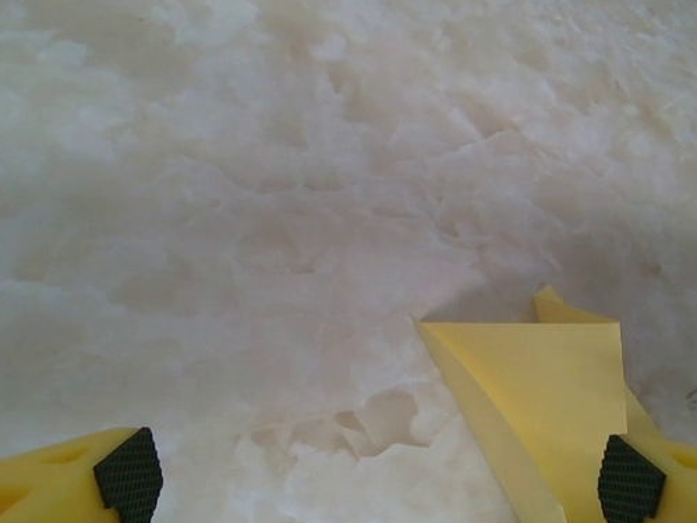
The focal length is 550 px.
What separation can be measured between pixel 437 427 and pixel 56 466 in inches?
7.76

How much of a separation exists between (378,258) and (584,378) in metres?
0.109

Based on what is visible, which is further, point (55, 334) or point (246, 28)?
point (246, 28)

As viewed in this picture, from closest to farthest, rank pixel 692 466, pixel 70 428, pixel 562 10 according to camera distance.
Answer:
pixel 692 466
pixel 70 428
pixel 562 10

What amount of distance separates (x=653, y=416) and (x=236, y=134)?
27.3cm

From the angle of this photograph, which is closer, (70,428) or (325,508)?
(70,428)

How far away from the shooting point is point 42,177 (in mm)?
229

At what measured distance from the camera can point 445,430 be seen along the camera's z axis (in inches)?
9.91

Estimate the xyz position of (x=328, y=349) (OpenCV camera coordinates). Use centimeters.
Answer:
(-0.9, 3.9, 24.6)

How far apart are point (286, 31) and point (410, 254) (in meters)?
0.142

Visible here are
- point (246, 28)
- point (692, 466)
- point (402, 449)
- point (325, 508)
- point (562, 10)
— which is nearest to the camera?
point (692, 466)

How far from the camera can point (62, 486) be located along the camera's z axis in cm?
7.2

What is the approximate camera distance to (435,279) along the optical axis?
0.919 feet

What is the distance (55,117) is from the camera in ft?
0.786

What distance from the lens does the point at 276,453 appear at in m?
0.222

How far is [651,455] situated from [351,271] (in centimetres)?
19.3

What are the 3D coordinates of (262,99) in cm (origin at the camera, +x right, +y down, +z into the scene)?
(-4.3, -8.2, 28.1)

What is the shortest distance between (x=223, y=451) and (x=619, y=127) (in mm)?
342

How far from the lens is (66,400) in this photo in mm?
203

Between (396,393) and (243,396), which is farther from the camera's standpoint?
(396,393)

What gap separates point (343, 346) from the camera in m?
0.249

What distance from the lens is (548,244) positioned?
31.7cm

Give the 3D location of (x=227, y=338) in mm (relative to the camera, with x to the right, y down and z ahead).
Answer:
(-50, 32, 232)
